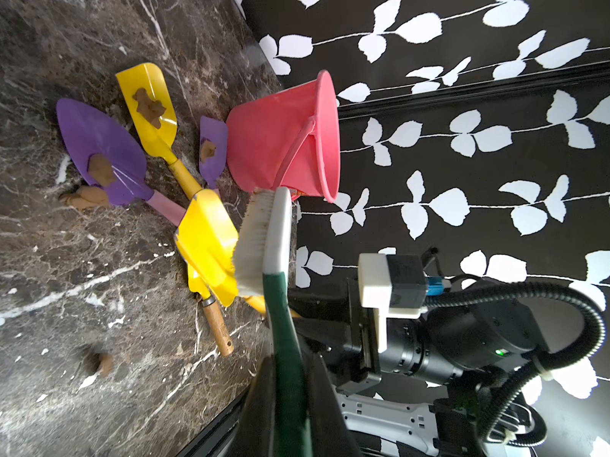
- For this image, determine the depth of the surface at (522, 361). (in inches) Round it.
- 9 inches
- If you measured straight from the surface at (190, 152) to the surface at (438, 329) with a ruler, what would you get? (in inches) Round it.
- 14 inches
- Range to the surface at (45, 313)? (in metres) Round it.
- 0.19 metres
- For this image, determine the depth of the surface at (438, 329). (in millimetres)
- 254 millimetres
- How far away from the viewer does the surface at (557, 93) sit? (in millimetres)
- 771 millimetres
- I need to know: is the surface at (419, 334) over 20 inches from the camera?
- nope
